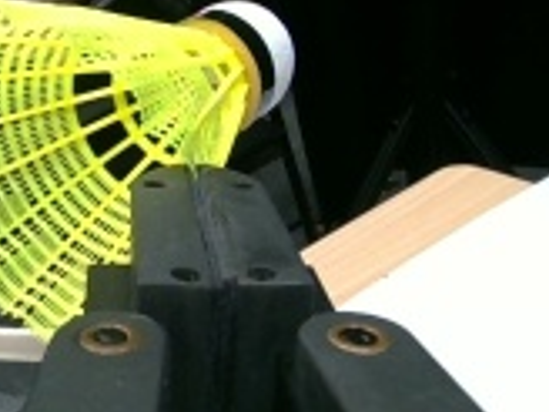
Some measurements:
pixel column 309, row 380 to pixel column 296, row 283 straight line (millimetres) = 14
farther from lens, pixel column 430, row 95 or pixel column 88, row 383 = pixel column 430, row 95
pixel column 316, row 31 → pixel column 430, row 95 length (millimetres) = 245
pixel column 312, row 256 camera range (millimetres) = 604
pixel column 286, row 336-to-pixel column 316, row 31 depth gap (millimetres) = 1267
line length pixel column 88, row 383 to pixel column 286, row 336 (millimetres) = 27
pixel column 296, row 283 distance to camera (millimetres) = 85
